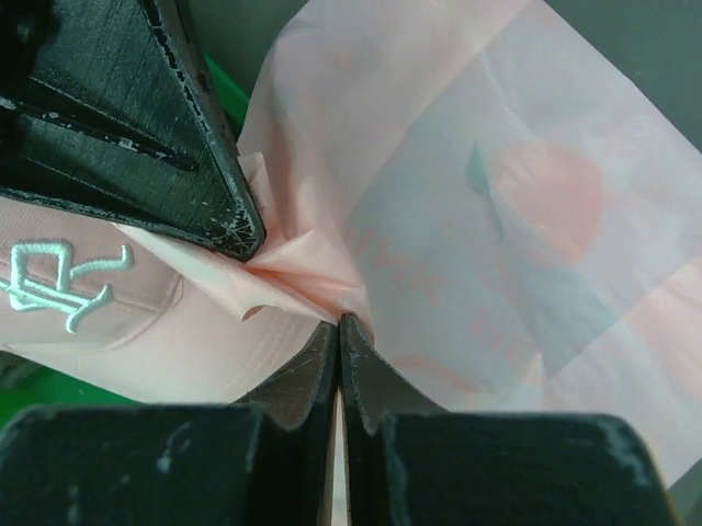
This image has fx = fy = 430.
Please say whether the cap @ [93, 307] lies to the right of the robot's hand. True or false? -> False.
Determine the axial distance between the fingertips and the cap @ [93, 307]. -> Approx. 1.7 centimeters.
